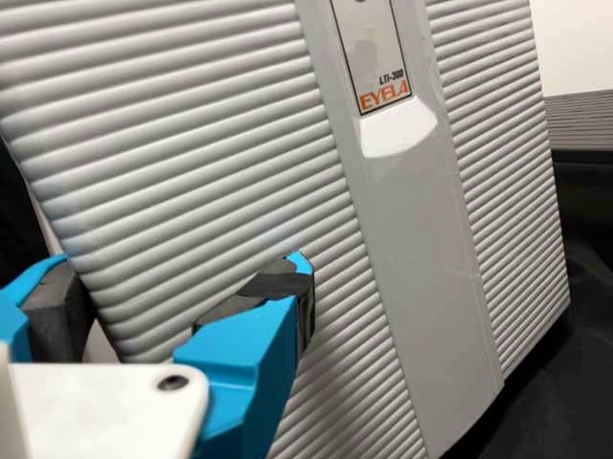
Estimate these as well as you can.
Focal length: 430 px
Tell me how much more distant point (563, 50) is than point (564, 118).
0.116 m

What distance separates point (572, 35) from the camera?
0.564 m

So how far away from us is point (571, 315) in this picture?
0.388 m

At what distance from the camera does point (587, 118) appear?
0.436 m

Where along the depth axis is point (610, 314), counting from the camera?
0.367 m

